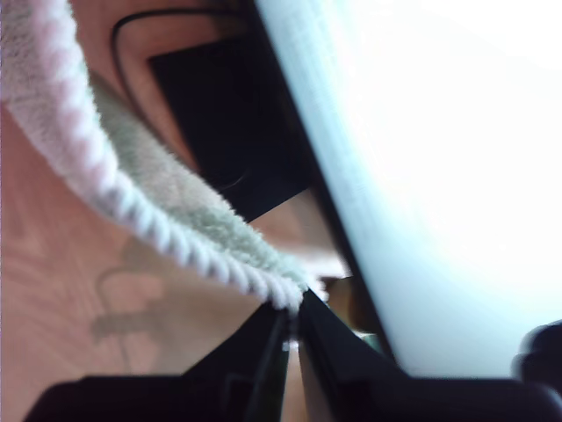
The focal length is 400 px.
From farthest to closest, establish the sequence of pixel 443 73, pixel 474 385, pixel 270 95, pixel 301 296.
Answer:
pixel 270 95, pixel 443 73, pixel 301 296, pixel 474 385

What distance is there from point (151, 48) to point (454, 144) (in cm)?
28.2

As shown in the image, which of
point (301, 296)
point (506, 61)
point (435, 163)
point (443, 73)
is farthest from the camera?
point (435, 163)

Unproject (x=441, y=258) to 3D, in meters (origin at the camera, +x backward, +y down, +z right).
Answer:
(-0.287, 0.033, 0.111)

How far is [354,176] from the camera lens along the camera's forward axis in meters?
0.306

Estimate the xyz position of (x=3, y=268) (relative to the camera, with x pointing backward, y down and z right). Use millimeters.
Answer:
(-290, 40, -207)

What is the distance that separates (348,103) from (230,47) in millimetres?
190

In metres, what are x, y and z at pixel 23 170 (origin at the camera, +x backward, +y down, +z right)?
(-0.302, -0.032, -0.199)

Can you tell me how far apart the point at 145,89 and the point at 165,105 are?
2.2cm

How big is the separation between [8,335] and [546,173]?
0.369 meters

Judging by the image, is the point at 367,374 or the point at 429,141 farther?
the point at 429,141

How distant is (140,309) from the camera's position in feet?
1.148

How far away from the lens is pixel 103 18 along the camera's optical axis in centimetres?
34.4

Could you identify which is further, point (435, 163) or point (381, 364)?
point (435, 163)

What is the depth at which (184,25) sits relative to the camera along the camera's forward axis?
15.40 inches

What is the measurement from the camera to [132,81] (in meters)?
0.356

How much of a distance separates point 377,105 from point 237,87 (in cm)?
19.4

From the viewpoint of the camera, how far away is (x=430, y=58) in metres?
0.230

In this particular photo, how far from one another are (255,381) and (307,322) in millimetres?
30

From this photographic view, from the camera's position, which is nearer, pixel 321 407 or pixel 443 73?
pixel 321 407

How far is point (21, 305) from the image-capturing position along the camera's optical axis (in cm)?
29.6

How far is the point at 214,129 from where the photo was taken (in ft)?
1.300

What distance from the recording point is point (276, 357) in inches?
3.80
